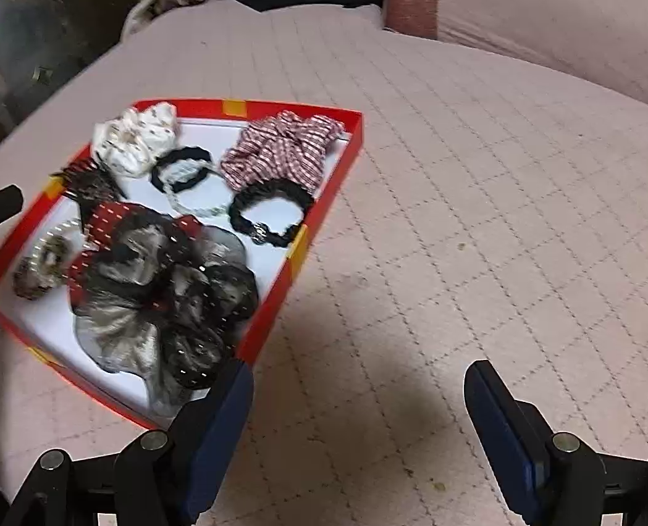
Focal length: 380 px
Which is nearest the camera out of the surface at (571,216) and the surface at (43,216)?
=> Pretty sure it's the surface at (571,216).
ok so the surface at (611,292) and the surface at (497,187), which one is further away from the camera in this shot
=> The more distant is the surface at (497,187).
How much distance lies between the surface at (43,216) and the surface at (497,187), point to point in cm?
=> Around 39.9 centimeters.
Identify whichever of the surface at (411,123) and the surface at (511,320) lies farther from the camera.
=> The surface at (411,123), by depth.
Please verify whether the lens is less than 10 centimeters from the surface at (311,226).
=> no
